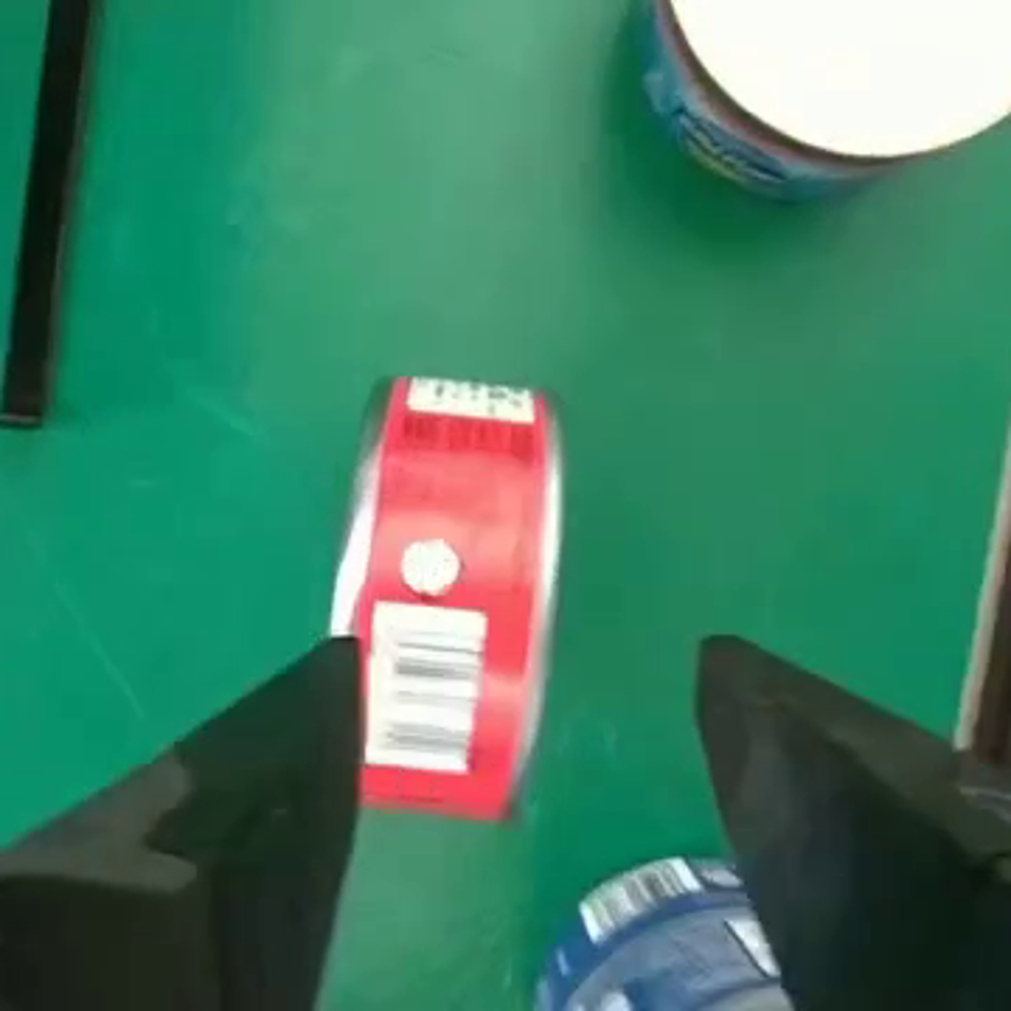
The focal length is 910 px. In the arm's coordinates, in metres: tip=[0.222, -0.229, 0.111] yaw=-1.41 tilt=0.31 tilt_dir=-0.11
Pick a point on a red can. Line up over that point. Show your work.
Red can: pixel (450, 596)
Where the gripper would land: (501, 629)
Error right in the image ≈ -0.007 m
Error up in the image ≈ 0.004 m
Image right, in the arm's axes = (cos(yaw), sin(yaw)) = (cos(-1.41), sin(-1.41)) = (0.160, -0.987)
Image up, in the arm's axes = (-sin(yaw), cos(yaw)) = (0.987, 0.160)
Move = error right × image right + error up × image up = -0.007 × (0.160, -0.987) + 0.004 × (0.987, 0.160) = (0.003, 0.008) m
Goal = tip + move = (0.222, -0.229) + (0.003, 0.008) = (0.225, -0.221) m
Distance to move = √(0.003² + 0.008²) = 0.009 m
Lined up before the move (within 0.02 m)? 0.009 < 0.02, so yes
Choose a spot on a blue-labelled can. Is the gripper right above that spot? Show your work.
Blue-labelled can: pixel (669, 942)
Where the gripper would land: (501, 629)
Error right in the image ≈ 0.043 m
Error up in the image ≈ -0.077 m
Image right, in the arm's axes = (cos(yaw), sin(yaw)) = (cos(-1.41), sin(-1.41)) = (0.160, -0.987)
Image up, in the arm's axes = (-sin(yaw), cos(yaw)) = (0.987, 0.160)
Move = error right × image right + error up × image up = 0.043 × (0.160, -0.987) + (-0.077) × (0.987, 0.160) = (-0.069, -0.055) m
Goal = tip + move = (0.222, -0.229) + (-0.069, -0.055) = (0.153, -0.284) m
Distance to move = √((-0.069)² + (-0.055)²) = 0.088 m
Lined up (within 0.02 m)? 0.088 ≥ 0.02, so no
